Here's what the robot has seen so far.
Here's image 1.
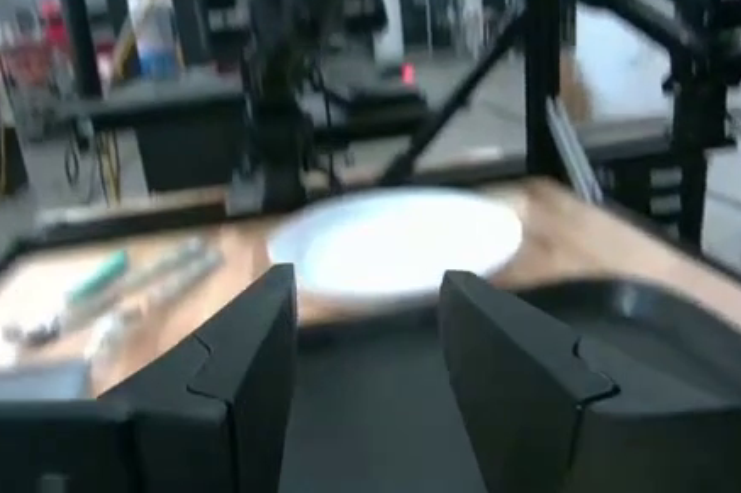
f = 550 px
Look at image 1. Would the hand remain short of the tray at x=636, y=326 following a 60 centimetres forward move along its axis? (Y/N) N.
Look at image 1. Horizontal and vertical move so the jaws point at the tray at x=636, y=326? The offset is 22.4 centimetres to the right and 17.5 centimetres down.
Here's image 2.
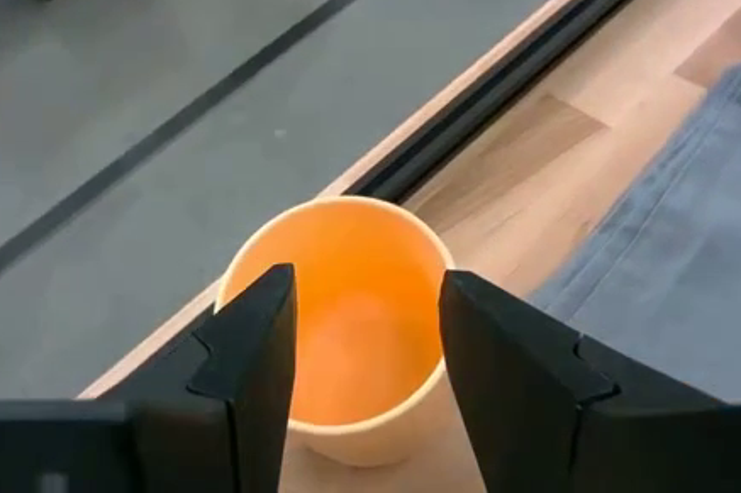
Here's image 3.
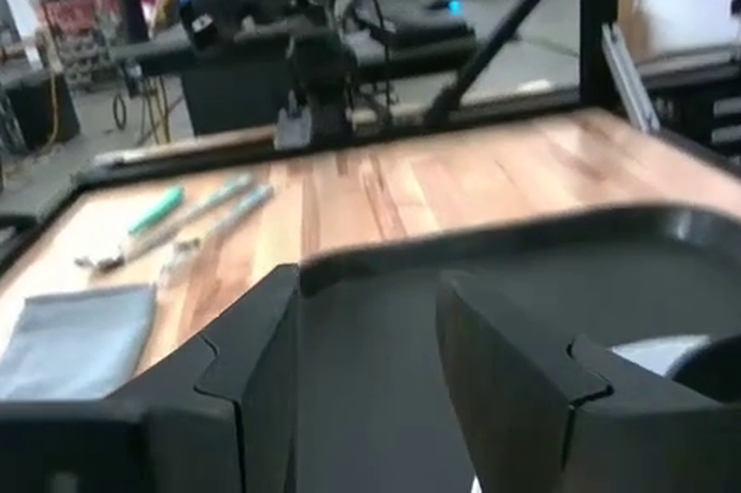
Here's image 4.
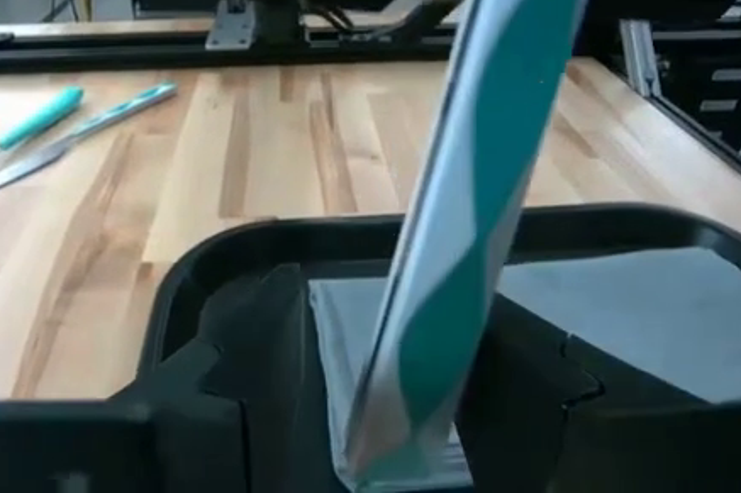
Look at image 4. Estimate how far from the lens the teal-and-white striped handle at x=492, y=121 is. 6.1 centimetres, roughly.
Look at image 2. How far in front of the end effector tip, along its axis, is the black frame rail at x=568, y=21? The black frame rail at x=568, y=21: 28.6 centimetres.
